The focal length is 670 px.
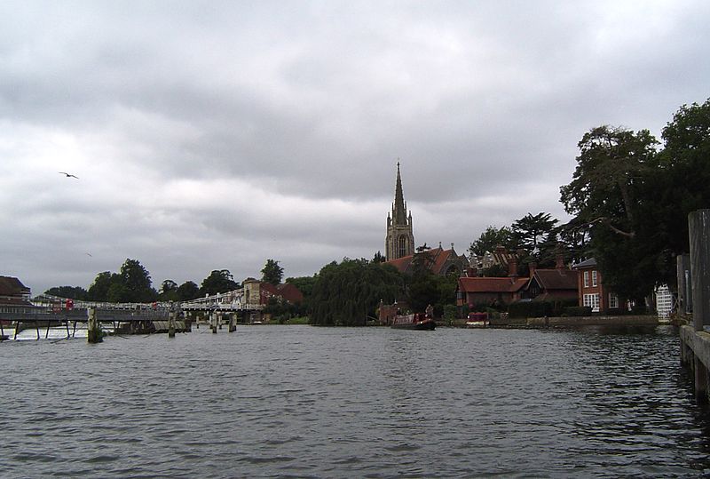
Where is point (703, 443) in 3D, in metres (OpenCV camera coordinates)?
(6.00, 3.50, 11.55)

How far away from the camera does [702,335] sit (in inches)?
496

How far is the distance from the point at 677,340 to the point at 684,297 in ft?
53.5

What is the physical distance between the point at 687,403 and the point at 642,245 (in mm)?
37182

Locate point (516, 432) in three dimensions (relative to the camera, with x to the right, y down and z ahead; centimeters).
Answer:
(310, 370, 1290)

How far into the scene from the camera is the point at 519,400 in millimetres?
16906

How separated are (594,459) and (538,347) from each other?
2690cm

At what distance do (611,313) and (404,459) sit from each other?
206 ft

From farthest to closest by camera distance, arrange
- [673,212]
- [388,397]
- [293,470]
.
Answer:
[673,212] > [388,397] > [293,470]

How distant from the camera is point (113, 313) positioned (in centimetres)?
7644

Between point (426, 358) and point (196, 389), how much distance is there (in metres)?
13.7

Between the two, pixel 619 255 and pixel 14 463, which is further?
pixel 619 255

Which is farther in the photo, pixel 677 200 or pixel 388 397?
pixel 677 200

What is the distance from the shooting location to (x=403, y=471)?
10203 millimetres

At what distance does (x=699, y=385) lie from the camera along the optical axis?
583 inches

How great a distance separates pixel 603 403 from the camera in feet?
52.4

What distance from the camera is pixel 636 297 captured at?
56031 mm

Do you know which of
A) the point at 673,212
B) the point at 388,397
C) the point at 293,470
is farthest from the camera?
the point at 673,212

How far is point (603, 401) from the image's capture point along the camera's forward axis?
1639cm

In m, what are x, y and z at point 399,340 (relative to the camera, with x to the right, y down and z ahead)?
(3.39, 7.65, 50.69)

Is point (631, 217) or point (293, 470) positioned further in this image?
point (631, 217)

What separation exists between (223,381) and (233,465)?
1248 centimetres

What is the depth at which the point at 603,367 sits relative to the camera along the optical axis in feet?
79.2
